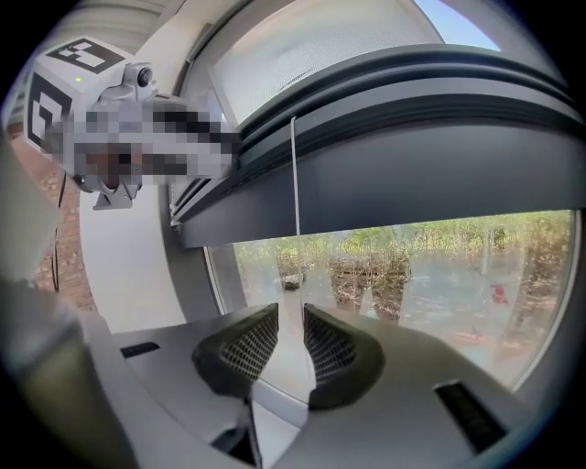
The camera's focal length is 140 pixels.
How far apart are the spot at pixel (283,171) and the spot at pixel (386,212) in real space, point to point?
1. 54 mm
2. 85 mm
Answer: 2. 85 mm
If you measured straight from the spot at pixel (290,129) to the spot at pixel (194,167) with a ruler, what would you get?
1. 80 mm
2. 21 mm
3. 33 mm
4. 51 mm
Answer: 1. 80 mm
How far is the spot at pixel (194,167) from me, looking through this camera?
1. 22 mm
2. 44 mm
3. 90 mm
4. 11 mm
Answer: 3. 90 mm
How far from the camera would you say the spot at pixel (290,129) is?
1. 903 mm
2. 187 mm
3. 85 mm
4. 411 mm
Answer: 3. 85 mm
